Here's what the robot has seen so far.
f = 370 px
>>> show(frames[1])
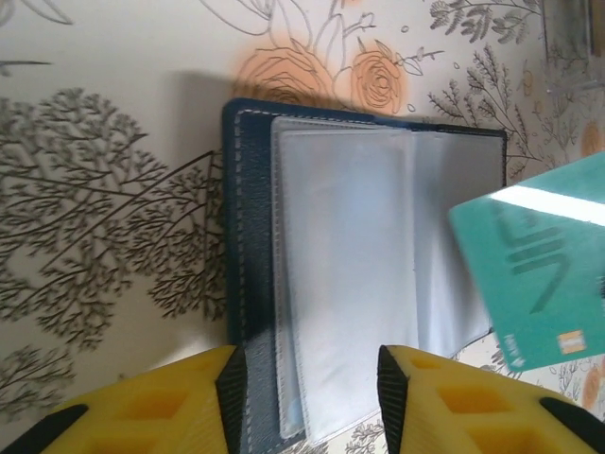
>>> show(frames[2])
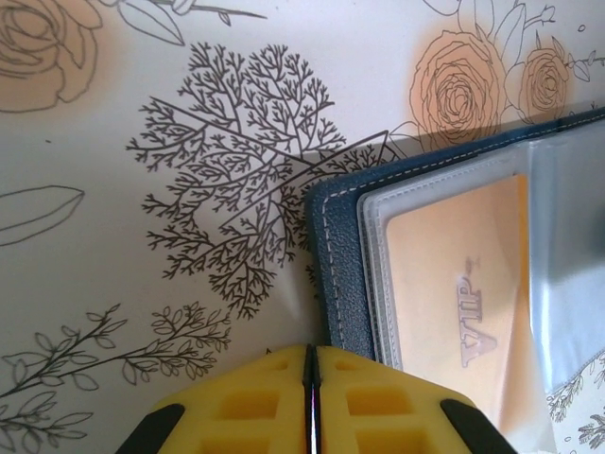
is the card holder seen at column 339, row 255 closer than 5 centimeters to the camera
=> No.
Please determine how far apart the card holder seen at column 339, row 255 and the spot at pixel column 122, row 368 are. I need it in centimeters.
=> 5.1 centimeters.
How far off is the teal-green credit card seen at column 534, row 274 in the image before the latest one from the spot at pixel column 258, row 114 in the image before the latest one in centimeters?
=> 11.8 centimeters.
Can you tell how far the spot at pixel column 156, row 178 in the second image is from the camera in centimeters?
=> 7.3 centimeters.
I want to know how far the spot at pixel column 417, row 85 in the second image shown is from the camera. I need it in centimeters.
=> 9.9 centimeters.
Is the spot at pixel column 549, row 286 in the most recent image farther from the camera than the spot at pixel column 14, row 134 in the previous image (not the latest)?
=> Yes.
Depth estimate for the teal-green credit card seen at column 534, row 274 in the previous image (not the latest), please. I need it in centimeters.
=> 13.9 centimeters.
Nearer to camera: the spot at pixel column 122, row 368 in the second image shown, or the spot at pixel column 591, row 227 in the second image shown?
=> The spot at pixel column 122, row 368 in the second image shown.
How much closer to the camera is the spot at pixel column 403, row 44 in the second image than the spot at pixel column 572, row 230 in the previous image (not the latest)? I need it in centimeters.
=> 3.4 centimeters.
